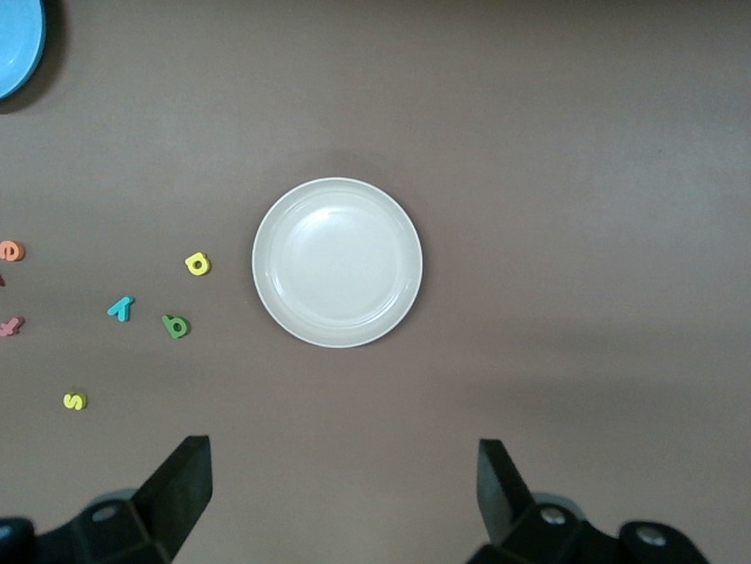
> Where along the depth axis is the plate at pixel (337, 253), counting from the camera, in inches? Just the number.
21.4
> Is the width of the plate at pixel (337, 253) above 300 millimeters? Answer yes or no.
No.
